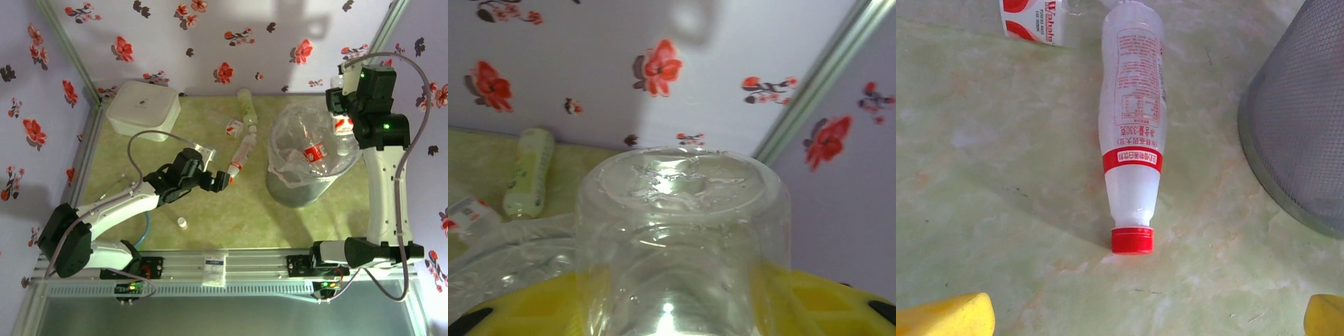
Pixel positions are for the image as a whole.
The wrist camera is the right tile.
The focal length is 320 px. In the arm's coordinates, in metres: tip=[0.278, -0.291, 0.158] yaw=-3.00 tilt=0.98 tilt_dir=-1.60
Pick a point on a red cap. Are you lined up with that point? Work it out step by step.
Red cap: pixel (1131, 240)
Spot straight below the gripper: (1099, 318)
Error right in the image ≈ 0.015 m
Error up in the image ≈ 0.051 m
Image right, in the arm's axes = (cos(yaw), sin(yaw)) = (cos(-3.00), sin(-3.00)) = (-0.990, -0.141)
Image up, in the arm's axes = (-sin(yaw), cos(yaw)) = (0.141, -0.990)
Move = error right × image right + error up × image up = 0.015 × (-0.990, -0.141) + 0.051 × (0.141, -0.990) = (-0.008, -0.053) m
Target = tip + move = (0.278, -0.291) + (-0.008, -0.053) = (0.270, -0.344) m
Distance to move = √((-0.008)² + (-0.053)²) = 0.054 m
Lined up (within 0.02 m)? 0.054 ≥ 0.02, so no
